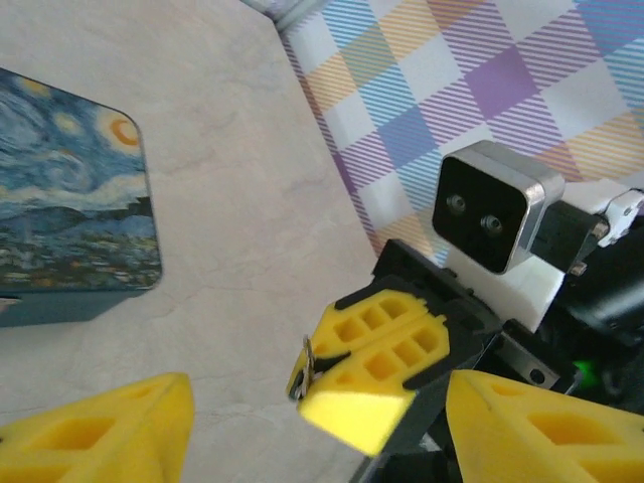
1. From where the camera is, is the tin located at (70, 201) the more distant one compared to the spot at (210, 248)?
nope
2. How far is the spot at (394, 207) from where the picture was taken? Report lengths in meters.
It's roughly 0.766 meters from the lens.
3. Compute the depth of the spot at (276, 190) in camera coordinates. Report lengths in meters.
Depth: 0.533 meters.
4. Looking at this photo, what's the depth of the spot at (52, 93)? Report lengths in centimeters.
Close to 23.3 centimeters.
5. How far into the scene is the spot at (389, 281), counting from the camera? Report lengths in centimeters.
I'd say 17.9 centimeters.
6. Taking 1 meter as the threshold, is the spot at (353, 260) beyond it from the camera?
nope
